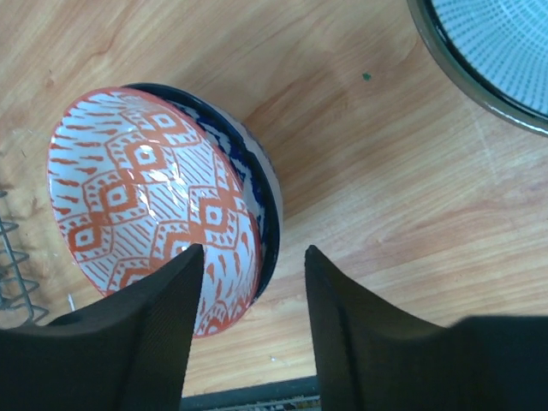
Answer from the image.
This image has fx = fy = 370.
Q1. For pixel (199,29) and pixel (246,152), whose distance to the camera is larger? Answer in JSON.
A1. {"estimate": "pixel (199,29)"}

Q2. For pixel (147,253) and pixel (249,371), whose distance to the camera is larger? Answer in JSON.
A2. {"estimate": "pixel (249,371)"}

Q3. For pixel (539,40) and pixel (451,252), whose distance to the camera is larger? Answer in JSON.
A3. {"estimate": "pixel (451,252)"}

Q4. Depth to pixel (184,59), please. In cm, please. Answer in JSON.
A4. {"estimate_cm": 20.3}

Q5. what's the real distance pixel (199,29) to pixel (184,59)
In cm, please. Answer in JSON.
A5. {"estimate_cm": 1.8}

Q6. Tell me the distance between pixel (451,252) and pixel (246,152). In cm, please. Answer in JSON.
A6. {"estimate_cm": 11.7}

